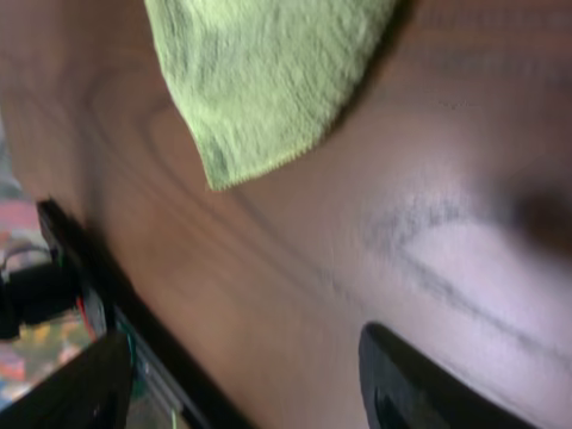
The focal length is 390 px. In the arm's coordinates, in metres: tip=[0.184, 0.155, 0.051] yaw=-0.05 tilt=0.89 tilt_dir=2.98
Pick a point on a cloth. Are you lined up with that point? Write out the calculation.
Cloth: at (262, 58)
Going straight down, the gripper lands at: (388, 272)
Offset right in the image ≈ -0.060 m
Offset up in the image ≈ 0.071 m
Image right, in the arm's axes = (cos(yaw), sin(yaw)) = (cos(-0.05), sin(-0.05)) = (0.999, -0.050)
Image up, in the arm's axes = (-sin(yaw), cos(yaw)) = (0.050, 0.999)
Move = offset right × image right + offset up × image up = -0.060 × (0.999, -0.050) + 0.071 × (0.050, 0.999) = (-0.056, 0.074) m
Target = tip + move = (0.184, 0.155) + (-0.056, 0.074) = (0.128, 0.229) m
Length of the move = √((-0.056)² + 0.074²) = 0.093 m
Lined up (within 0.02 m)? 0.093 ≥ 0.02, so no
